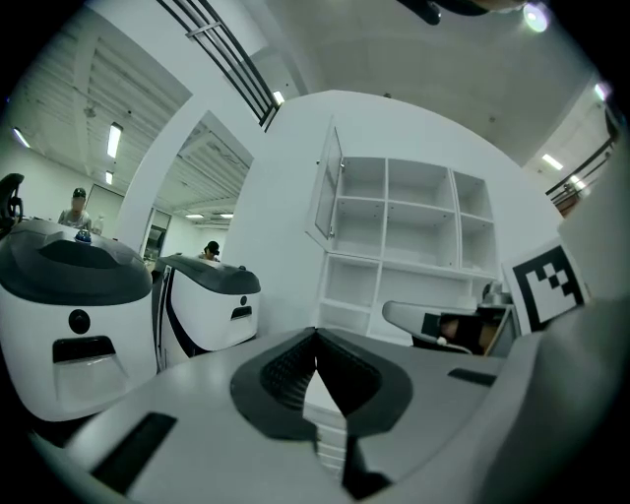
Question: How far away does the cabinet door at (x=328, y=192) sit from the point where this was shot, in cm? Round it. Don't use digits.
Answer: sixty-five centimetres

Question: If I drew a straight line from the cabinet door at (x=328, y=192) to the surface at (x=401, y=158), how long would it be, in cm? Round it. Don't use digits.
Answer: fifty-six centimetres

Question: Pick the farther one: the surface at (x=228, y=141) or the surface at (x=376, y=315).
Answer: the surface at (x=228, y=141)

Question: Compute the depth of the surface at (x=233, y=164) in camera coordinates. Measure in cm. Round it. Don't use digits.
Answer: two hundred eight centimetres

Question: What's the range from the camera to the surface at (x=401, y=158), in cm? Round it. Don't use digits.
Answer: seventy-five centimetres

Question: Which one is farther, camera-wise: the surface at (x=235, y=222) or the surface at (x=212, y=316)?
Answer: the surface at (x=235, y=222)

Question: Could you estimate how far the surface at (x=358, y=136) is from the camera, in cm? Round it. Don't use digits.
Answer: one hundred eighteen centimetres

